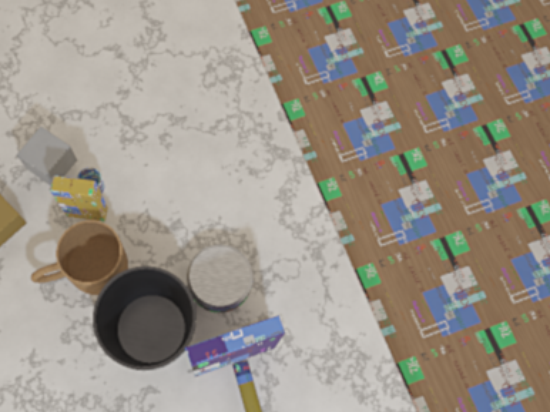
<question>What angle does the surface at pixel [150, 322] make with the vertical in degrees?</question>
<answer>Roughly 90 deg.</answer>
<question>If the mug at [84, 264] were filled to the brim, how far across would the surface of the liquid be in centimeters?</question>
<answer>Roughly 7.7 cm.</answer>
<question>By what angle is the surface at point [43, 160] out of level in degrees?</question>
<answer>Roughly 1 deg.</answer>
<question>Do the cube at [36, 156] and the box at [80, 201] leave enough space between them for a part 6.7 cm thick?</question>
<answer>No.</answer>
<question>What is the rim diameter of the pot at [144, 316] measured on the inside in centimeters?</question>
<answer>Roughly 11.4 cm.</answer>
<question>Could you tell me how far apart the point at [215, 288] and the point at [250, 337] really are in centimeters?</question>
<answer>Roughly 13.9 cm.</answer>
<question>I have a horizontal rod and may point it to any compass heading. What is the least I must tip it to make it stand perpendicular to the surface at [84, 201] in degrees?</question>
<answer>Roughly 1 deg.</answer>
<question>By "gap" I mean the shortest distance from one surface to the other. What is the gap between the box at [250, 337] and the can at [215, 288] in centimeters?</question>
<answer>Roughly 4.3 cm.</answer>
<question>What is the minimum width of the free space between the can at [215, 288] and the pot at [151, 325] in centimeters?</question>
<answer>Roughly 1.2 cm.</answer>
